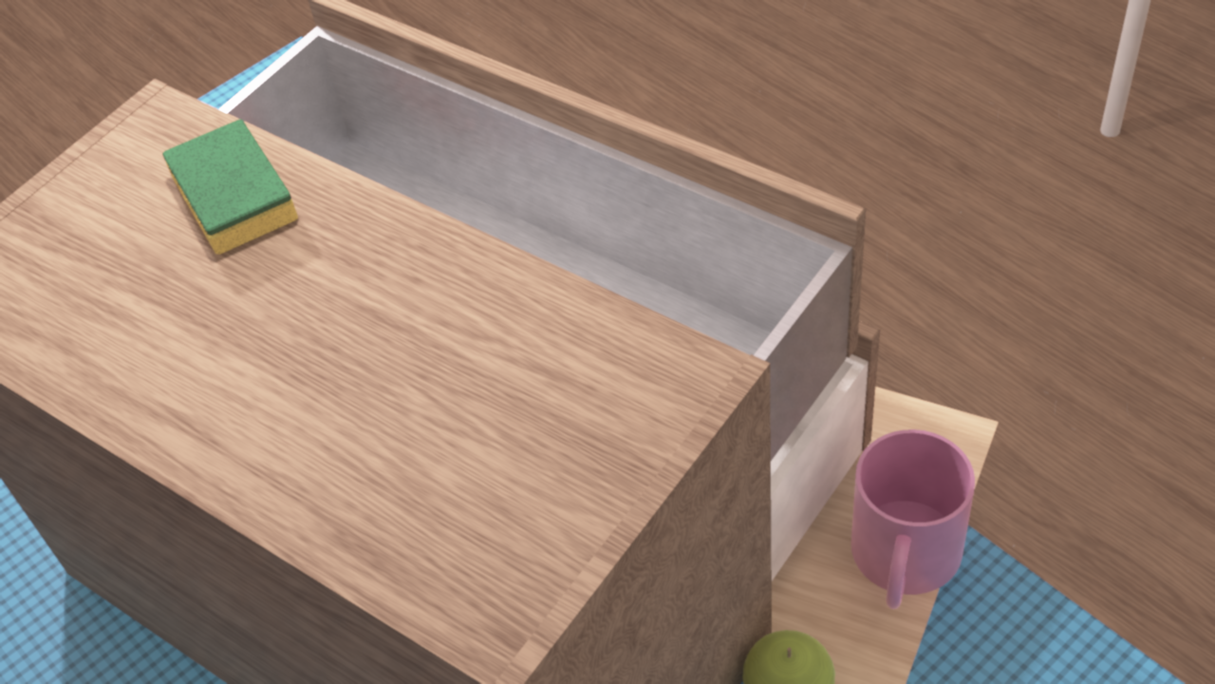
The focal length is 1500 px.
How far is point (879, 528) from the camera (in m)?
1.054
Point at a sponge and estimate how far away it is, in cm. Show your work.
Location: (230, 186)
Endpoints: (189, 205), (271, 164)
Size in the image = sqrt((271 - 189)^2 + (205 - 164)^2) = 92 px
Physical size ≈ 5.7 cm
Depth = focal length * physical size / size in the image = 1500 * 5.7 / 92 = 92.9 cm
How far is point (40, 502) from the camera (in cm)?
105.4
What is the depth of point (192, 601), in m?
0.988
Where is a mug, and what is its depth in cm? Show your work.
Location: (912, 494)
Endpoints: (907, 594), (918, 430)
Size in the image = sqrt((918 - 907)^2 + (594 - 430)^2) = 164 px
Physical size ≈ 12.1 cm
Depth = focal length * physical size / size in the image = 1500 * 12.1 / 164 = 110.7 cm
